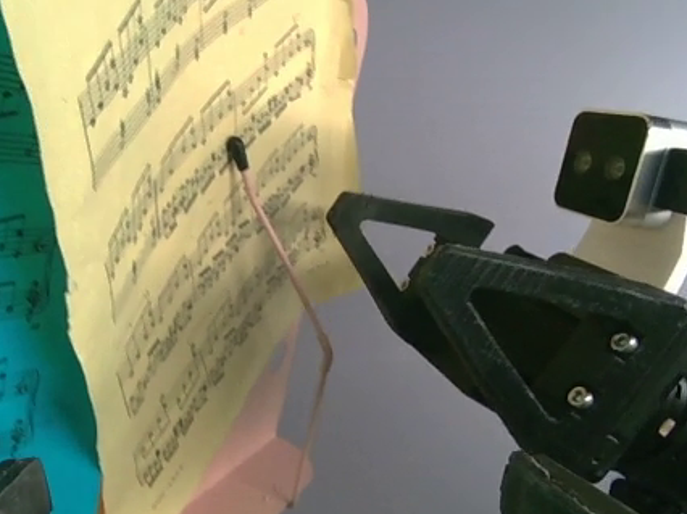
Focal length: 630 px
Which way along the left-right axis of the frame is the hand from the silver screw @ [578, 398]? Left
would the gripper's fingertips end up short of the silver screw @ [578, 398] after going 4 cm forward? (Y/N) Y
